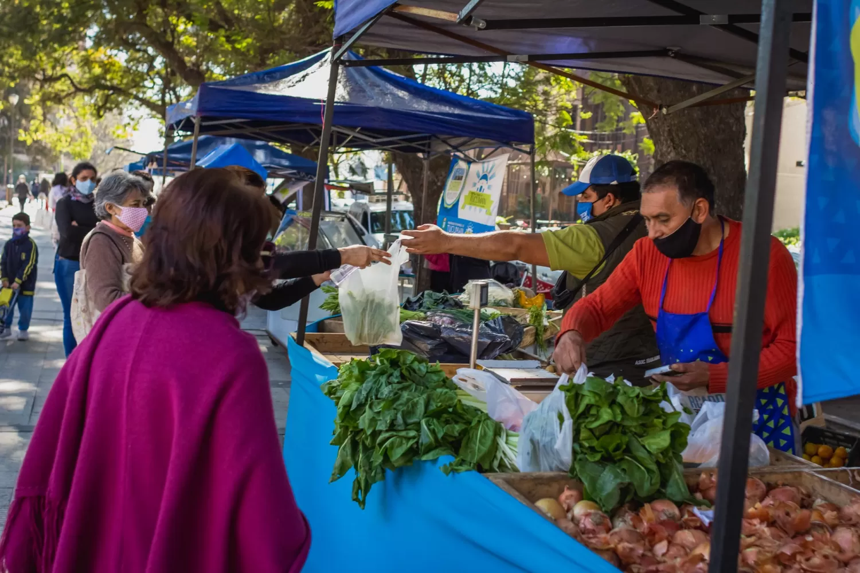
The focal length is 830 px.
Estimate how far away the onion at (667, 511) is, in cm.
241.2
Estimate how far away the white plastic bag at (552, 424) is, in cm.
262.5
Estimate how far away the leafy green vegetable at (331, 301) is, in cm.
607.0
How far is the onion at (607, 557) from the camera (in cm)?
218.6
